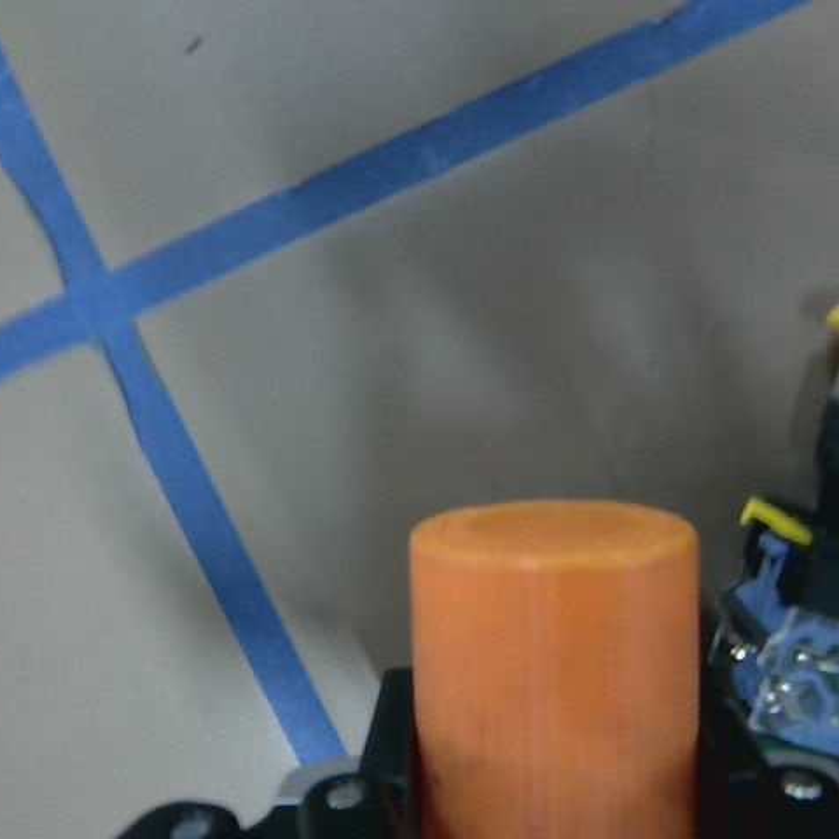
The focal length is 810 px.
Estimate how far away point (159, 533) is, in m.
0.185
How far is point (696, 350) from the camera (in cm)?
18.3
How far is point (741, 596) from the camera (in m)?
0.170
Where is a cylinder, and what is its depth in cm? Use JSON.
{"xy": [556, 607], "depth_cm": 11.7}
